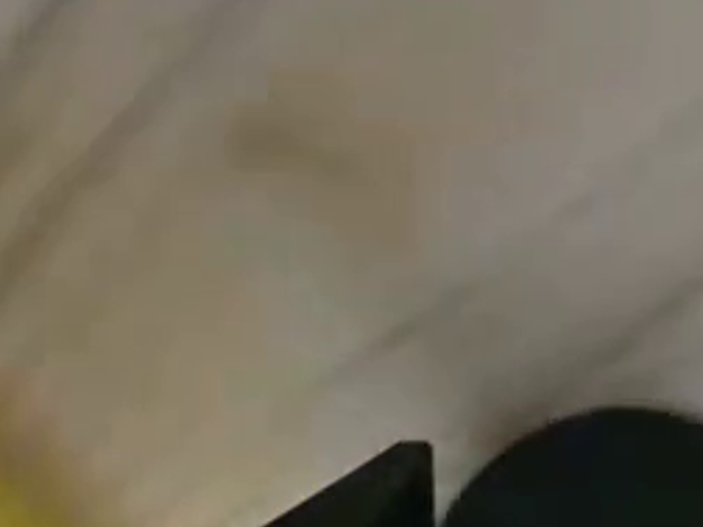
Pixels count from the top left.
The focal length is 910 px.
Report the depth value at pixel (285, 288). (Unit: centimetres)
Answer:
11.4cm.
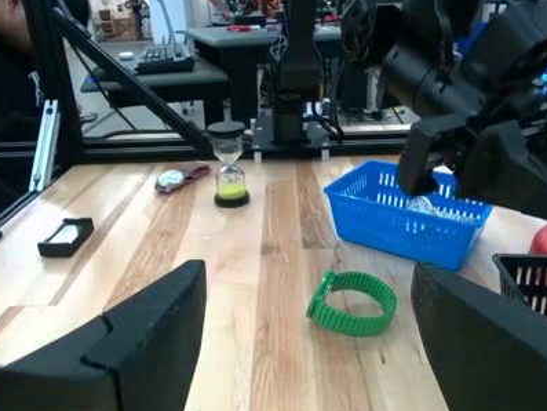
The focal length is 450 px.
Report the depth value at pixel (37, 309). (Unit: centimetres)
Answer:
38.6cm.
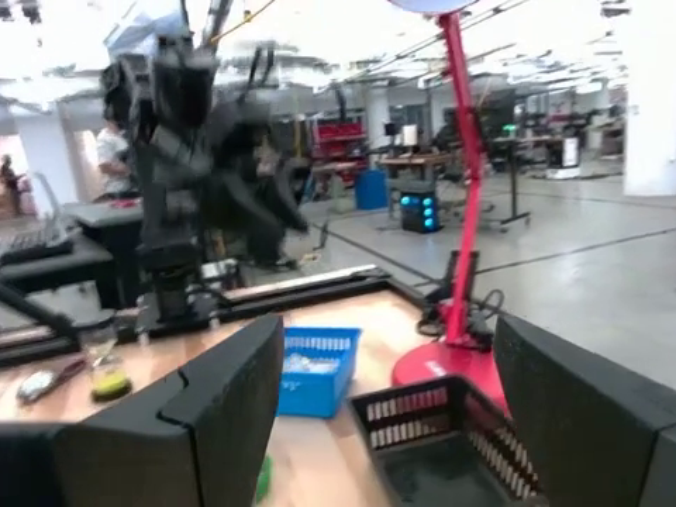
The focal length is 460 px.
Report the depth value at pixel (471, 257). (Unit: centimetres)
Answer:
51.2cm.
